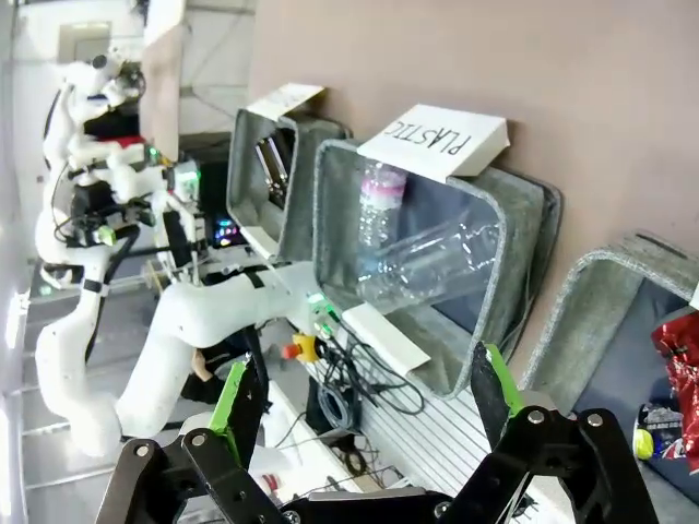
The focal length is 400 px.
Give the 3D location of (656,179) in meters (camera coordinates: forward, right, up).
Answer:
(0.258, 0.256, 0.075)

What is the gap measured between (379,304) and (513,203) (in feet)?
0.820

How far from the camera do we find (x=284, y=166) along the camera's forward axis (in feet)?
2.188

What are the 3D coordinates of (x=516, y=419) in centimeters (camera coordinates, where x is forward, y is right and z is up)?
(9.8, 4.6, -4.1)

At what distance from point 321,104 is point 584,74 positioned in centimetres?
43.8

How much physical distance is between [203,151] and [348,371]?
4.579ft

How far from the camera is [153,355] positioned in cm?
72.9

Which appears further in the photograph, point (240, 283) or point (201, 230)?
point (201, 230)

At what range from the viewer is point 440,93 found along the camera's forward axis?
1.410 feet

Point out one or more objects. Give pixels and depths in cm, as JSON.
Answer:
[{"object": "basket", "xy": [591, 305], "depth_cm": 29.7}, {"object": "red can", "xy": [682, 349], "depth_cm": 24.0}]

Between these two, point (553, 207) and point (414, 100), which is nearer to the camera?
point (553, 207)

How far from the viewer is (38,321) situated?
11.919 ft

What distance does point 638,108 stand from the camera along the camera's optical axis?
0.838ft

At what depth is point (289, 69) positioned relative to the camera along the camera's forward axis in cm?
68.7

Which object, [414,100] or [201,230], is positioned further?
[201,230]

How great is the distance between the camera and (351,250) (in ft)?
1.892

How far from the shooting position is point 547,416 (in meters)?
0.098

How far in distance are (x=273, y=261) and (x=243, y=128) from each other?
0.997 ft
